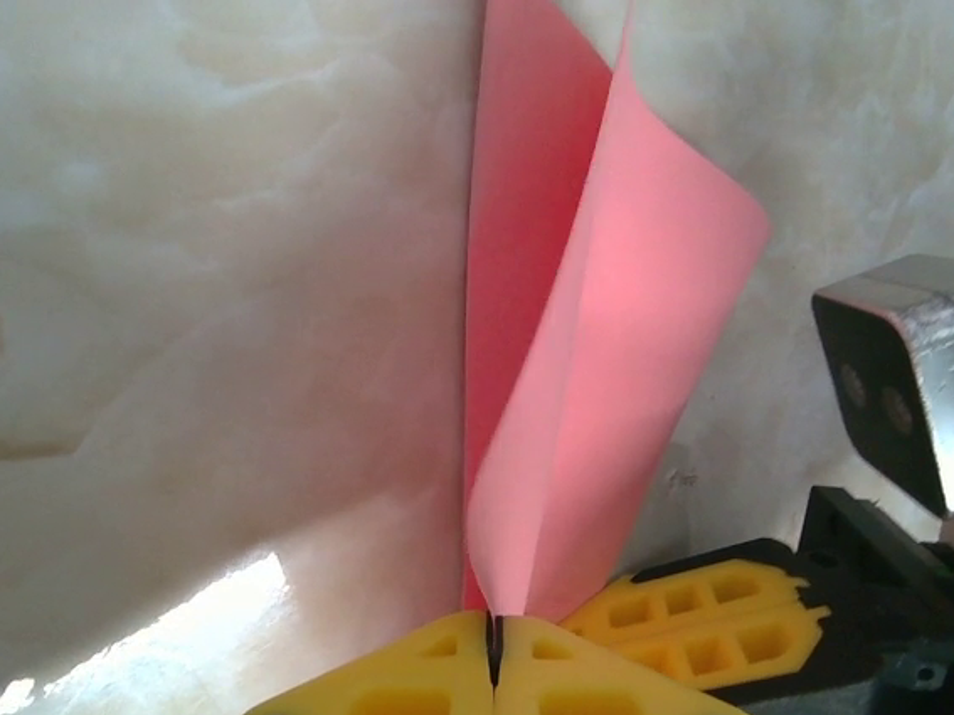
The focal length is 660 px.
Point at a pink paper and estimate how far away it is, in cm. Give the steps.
Pixel: (581, 386)
Edges: (596, 589), (629, 67)
Size in pixels = sqrt((629 - 596)**2 + (589 - 67)**2) = 523 px
Real size ~ 11.6 cm
Distance from the camera = focal length * real size / size in pixels = 660 * 11.6 / 523 = 14.6 cm
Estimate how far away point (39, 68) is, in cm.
7.8
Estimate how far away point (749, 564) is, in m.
0.15
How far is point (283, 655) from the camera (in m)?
0.11
